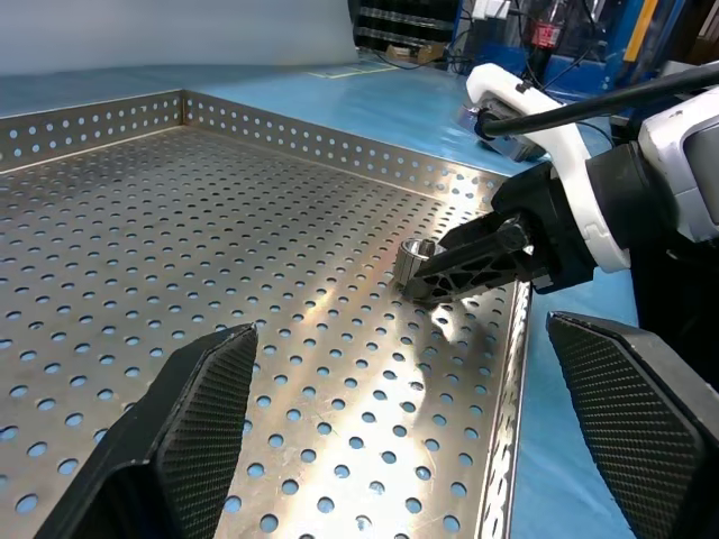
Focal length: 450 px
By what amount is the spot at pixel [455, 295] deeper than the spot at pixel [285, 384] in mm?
46 millimetres
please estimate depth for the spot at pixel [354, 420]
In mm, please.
196 millimetres
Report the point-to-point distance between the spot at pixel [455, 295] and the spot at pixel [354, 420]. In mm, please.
96 millimetres
